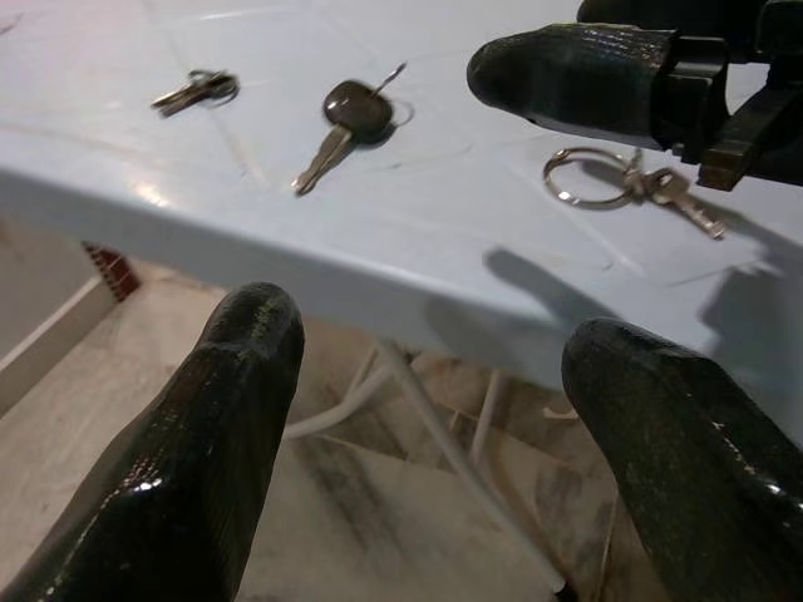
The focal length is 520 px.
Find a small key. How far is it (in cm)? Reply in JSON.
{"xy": [207, 84], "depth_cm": 29.7}
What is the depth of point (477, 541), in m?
0.845
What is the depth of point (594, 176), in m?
0.240
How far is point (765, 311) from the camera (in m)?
0.184
